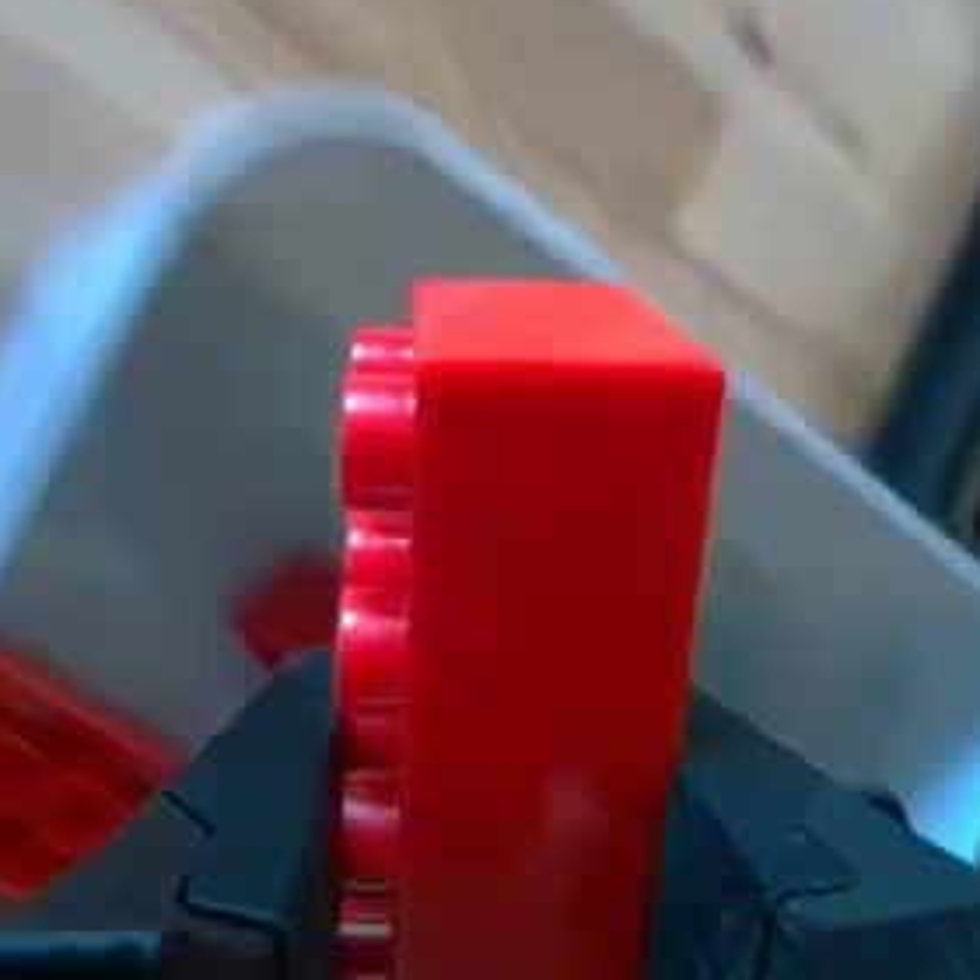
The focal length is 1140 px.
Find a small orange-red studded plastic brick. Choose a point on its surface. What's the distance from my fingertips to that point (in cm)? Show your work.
Where the fingertips would meet: pixel (460, 696), depth ≈ 10.9 cm
Small orange-red studded plastic brick: pixel (533, 407), depth ≈ 7.0 cm
Ahead = object depth − fingertip depth = 7.0 − 10.9 = -3.9 cm
Right of the fingertips ≈ 0.1 cm
Down from the fingertips ≈ -2.4 cm
Straight-line distance = √(ahead² + right² + down²) = √((-3.9)² + 0.1² + (-2.4)²) = 4.6 cm
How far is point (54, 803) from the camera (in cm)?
19.2
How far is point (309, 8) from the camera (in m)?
0.21
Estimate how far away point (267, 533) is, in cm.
22.4
